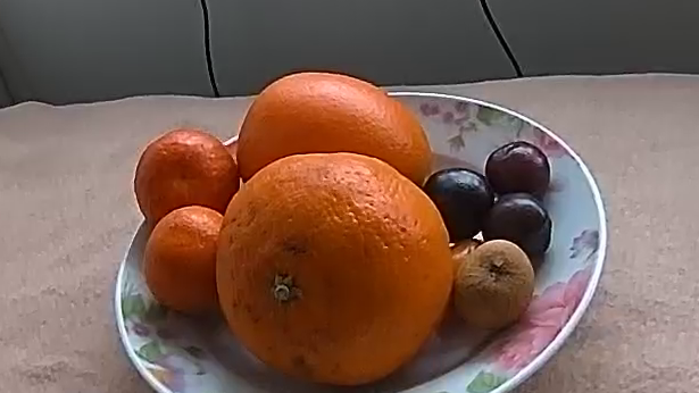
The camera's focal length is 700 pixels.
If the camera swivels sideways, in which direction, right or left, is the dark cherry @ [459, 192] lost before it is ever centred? Left
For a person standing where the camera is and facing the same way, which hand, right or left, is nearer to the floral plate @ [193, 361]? Left
